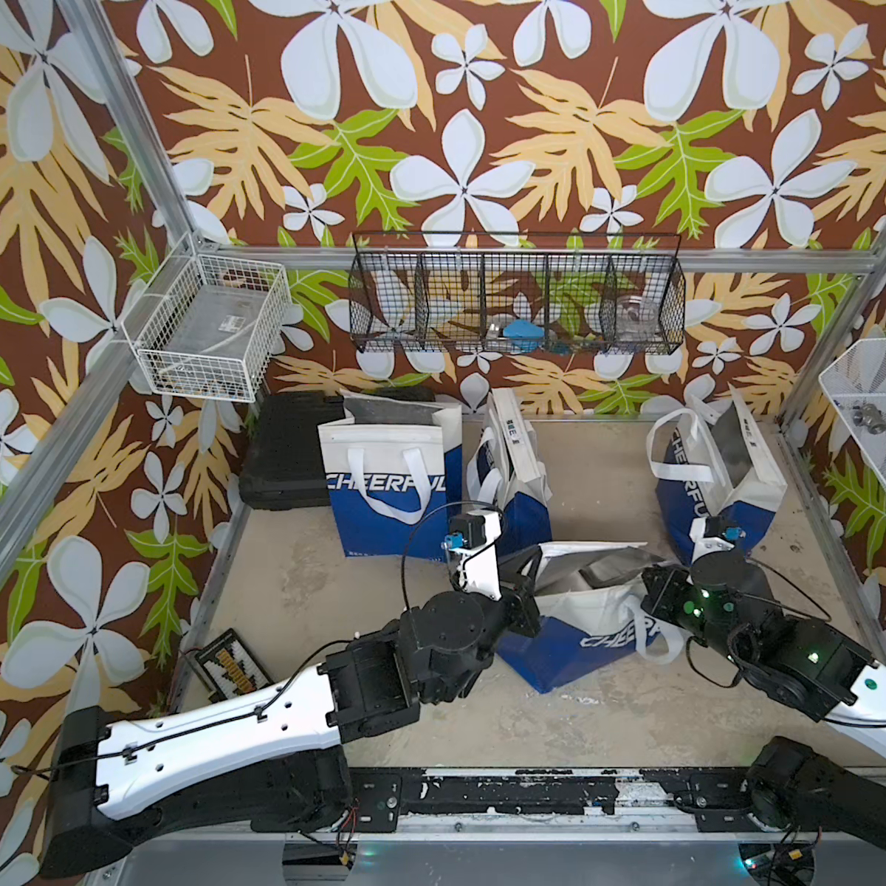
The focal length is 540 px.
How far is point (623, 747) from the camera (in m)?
0.810
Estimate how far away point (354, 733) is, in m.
0.491
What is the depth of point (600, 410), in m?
1.268
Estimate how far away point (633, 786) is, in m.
0.775
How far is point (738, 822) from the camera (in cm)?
74.1
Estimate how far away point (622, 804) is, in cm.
77.0
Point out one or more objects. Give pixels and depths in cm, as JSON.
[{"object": "white wire basket", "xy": [209, 338], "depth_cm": 85.8}, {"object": "black base rail", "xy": [379, 799], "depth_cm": 75.7}]
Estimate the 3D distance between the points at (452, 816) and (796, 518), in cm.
82.6
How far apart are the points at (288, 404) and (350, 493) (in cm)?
43.1
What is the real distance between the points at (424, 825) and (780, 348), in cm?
108.4
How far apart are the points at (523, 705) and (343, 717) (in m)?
0.436
